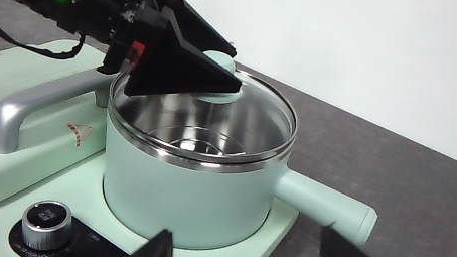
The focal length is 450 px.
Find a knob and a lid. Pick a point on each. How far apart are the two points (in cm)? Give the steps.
Knob: pixel (48, 217), depth ≈ 32.7 cm
Lid: pixel (265, 118), depth ≈ 41.0 cm
Offset in the image plane ≈ 17.5 cm
Depth offset = 41.0 - 32.7 = 8.3 cm
Straight-line distance = √(offset in the image plane² + depth offset²) = √(17.5² + 8.3²) = 19.4 cm
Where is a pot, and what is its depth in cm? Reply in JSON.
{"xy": [195, 161], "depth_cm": 31.6}
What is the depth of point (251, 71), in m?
0.82
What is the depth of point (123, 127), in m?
0.33
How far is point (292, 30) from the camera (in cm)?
76.7
